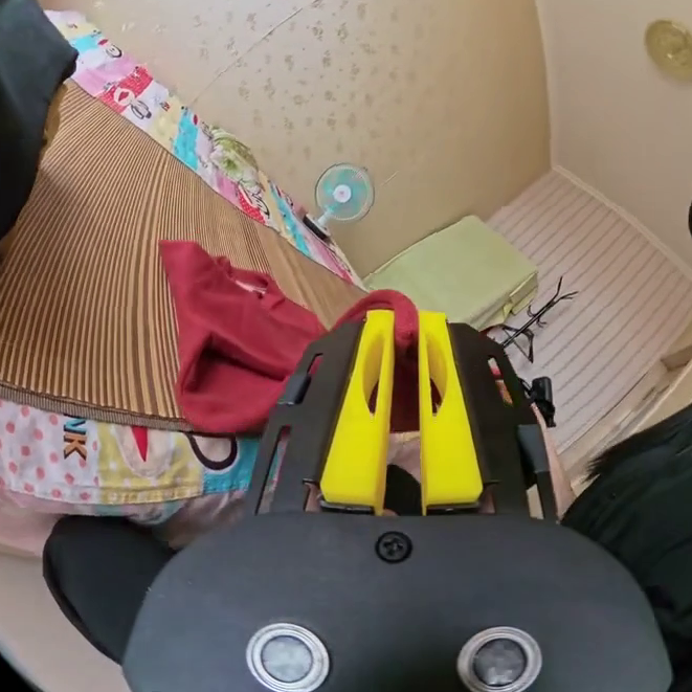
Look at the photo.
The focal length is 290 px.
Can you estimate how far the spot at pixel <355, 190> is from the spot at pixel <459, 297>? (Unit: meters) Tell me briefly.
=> Roughly 1.44 m in a straight line.
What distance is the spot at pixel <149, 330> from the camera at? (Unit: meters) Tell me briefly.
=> Approximately 0.41 m.
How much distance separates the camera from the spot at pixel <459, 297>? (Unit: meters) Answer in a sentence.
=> It's roughly 2.63 m from the lens.
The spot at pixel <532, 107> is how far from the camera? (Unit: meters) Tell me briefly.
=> Roughly 1.98 m from the viewpoint.
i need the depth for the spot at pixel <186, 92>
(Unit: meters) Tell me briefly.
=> 1.16 m.
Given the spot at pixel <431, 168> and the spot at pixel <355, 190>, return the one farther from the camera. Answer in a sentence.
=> The more distant is the spot at pixel <431, 168>.
